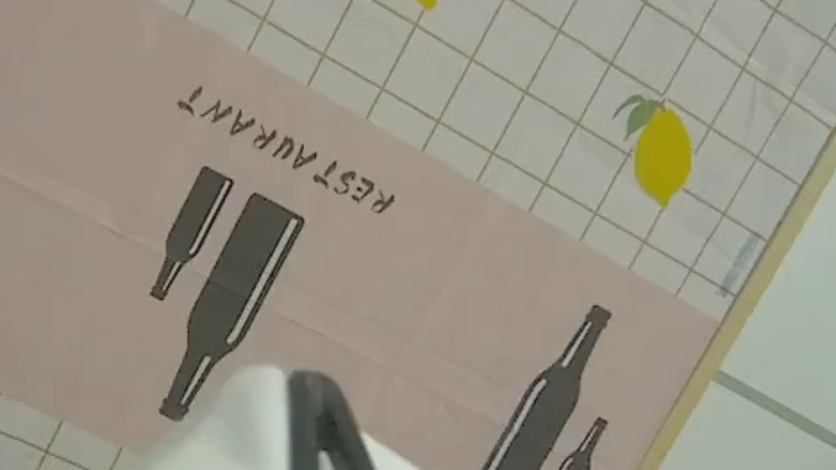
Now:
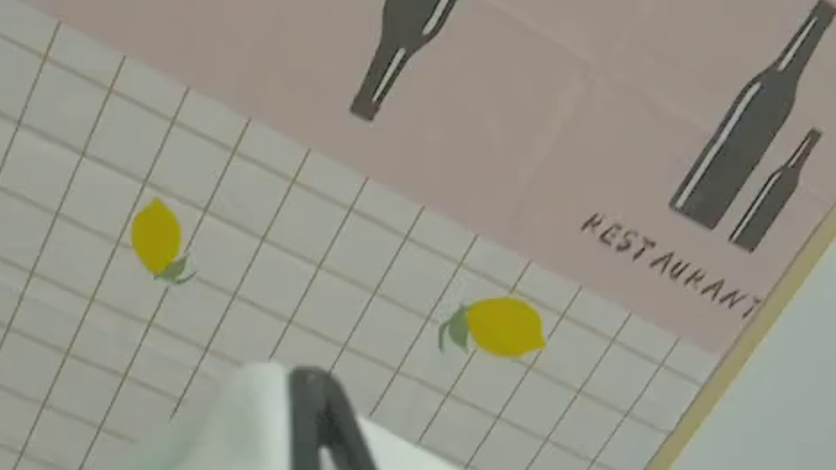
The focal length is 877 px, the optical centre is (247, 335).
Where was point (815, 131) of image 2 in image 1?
[601, 419]
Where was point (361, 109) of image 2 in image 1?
[170, 411]
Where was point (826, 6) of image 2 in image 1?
[600, 311]
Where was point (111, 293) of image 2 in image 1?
out of view
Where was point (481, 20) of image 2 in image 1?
[281, 331]
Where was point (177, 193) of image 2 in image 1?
out of view
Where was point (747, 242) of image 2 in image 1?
out of view
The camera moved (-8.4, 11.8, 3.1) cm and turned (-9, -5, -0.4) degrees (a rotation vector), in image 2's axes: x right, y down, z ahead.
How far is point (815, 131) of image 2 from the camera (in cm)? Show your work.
Match in image 1: (601, 419)
Lens distortion: too large to triangulate
Depth ≈ 67.0 cm
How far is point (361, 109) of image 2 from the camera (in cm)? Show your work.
Match in image 1: (170, 411)
Lens distortion: small
Corrected for the turn = (170, 411) rotated by (9, 5, 0.4) degrees = (247, 273)
Parallax in y = 273 − 109 = 164 px
Pixels from centre = 273 − 335 = -62 px
Depth = (focal length × move down − pixels from centre × move ahead) ÷ parallax = (877 × 11.8 − (-62) × 3.1) ÷ 164 = (10348.6 − (-192.2)) ÷ 164 = 10540.8 ÷ 164 = 64.3 cm
